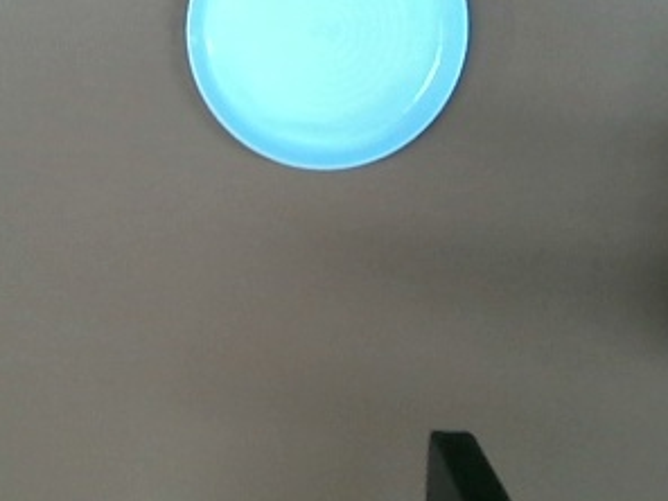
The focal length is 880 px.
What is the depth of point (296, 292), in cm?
63.3
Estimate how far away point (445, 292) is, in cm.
62.4
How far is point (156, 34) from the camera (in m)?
0.61
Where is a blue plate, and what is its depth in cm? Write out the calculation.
Position in the image: (328, 28)
Endpoints: (186, 29), (470, 29)
Size in pixels = 470 - 186 = 284 px
True size ~ 18.8 cm
Distance = focal length * true size / size in pixels = 880 * 18.8 / 284 = 58.3 cm
